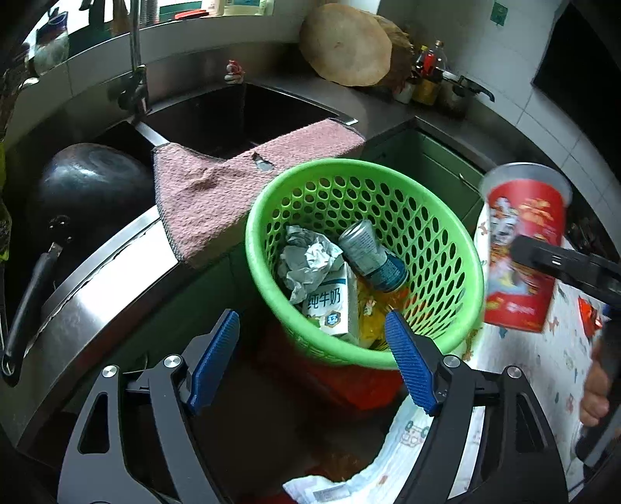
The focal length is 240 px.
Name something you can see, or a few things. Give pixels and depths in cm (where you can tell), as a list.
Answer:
- yellow packet [371, 314]: 36.2 cm
- drink can [373, 256]: 32.6 cm
- crumpled wrapper [309, 262]: 26.3 cm
- green perforated basket [446, 248]: 29.1 cm
- black wok [85, 194]
- pink towel [233, 186]: 27.9 cm

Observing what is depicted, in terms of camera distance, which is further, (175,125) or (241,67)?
(241,67)

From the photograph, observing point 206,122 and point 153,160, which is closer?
point 153,160

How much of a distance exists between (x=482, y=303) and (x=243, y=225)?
278 millimetres

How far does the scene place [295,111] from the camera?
519 mm

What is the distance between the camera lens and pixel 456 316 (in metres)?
0.21

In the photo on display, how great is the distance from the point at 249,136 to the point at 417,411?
2.486ft

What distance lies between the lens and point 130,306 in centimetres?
17.8

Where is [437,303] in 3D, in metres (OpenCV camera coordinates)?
(0.164, 0.070, 0.281)

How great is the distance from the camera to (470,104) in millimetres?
727

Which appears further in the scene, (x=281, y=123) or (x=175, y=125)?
(x=281, y=123)

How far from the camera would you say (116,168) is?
0.898 ft

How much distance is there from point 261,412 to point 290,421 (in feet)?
0.24

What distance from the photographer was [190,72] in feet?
1.48

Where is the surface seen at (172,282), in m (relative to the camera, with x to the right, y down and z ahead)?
(-0.145, 0.033, 0.215)

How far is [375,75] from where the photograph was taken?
0.56 metres

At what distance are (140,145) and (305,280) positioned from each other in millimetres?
408

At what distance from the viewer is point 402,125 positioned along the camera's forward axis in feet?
1.80
